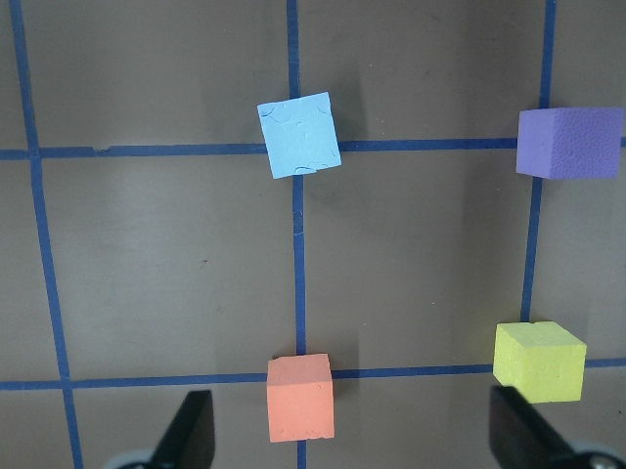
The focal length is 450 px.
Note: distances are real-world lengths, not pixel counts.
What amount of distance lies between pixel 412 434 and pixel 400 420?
0.023m

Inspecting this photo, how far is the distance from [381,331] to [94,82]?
0.368 metres

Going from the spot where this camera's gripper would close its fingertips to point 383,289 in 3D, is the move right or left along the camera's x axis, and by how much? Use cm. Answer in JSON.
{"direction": "right", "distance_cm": 5.9}

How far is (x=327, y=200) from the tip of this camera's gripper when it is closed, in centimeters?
29.9

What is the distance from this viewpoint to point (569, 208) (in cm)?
45.8

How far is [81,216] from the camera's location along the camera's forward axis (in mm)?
437

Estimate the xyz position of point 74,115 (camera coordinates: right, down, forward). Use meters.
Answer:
(-0.221, -0.109, 0.418)

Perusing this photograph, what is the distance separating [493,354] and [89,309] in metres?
0.423

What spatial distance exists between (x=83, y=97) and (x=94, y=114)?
18mm

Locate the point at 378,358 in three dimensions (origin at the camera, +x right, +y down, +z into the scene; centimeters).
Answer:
(6.7, 13.2, 48.4)

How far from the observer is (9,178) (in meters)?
0.427

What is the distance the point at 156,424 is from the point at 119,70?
361 mm

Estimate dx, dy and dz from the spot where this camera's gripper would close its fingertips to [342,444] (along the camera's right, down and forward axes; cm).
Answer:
(1.9, 17.5, 34.3)

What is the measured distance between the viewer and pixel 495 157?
1.455 ft

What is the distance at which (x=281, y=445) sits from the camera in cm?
50.0

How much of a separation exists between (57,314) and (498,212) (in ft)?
1.492

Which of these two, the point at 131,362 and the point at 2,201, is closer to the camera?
the point at 2,201

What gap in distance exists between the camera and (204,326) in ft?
1.533

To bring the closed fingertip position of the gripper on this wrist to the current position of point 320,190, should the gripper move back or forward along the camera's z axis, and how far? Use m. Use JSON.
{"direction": "forward", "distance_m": 0.283}

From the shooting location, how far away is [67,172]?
428 millimetres

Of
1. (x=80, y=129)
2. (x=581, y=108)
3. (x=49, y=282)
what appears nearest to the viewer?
(x=581, y=108)

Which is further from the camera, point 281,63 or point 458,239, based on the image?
point 458,239

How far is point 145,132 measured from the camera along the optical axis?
424 millimetres

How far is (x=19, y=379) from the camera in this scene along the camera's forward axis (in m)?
0.470

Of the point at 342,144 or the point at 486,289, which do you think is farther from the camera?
the point at 486,289

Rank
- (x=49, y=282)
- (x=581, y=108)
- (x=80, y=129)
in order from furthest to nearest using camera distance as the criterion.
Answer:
(x=49, y=282) > (x=80, y=129) > (x=581, y=108)

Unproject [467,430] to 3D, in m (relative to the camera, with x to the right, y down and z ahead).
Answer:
(0.170, 0.219, 0.507)
